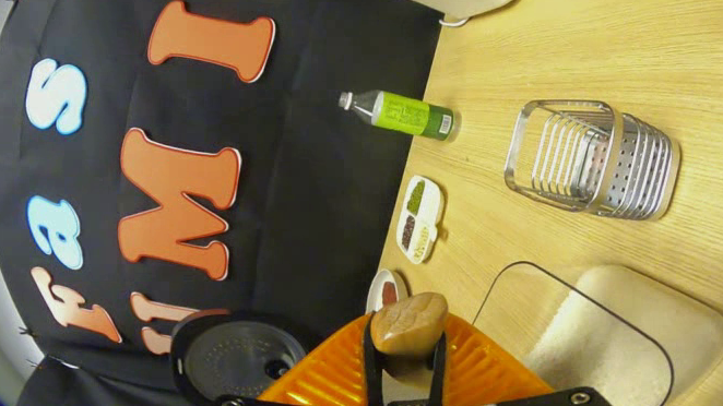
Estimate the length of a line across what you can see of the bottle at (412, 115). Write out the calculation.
Actual span ~ 18.7 cm
Opposite edges: (340, 100), (453, 124)
Span in pixels = sqrt((453 - 340)**2 + (124 - 100)**2) = 116 px
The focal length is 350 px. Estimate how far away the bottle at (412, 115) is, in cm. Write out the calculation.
Distance = focal length * actual span / span in pixels = 350 * 18.7 / 116 = 56.4 cm
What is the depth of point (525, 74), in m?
0.422
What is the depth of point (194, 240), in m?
0.704
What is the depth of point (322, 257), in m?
0.809
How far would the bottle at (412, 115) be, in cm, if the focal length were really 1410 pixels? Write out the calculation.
Distance = focal length * actual span / span in pixels = 1410 * 18.7 / 116 = 227.3 cm
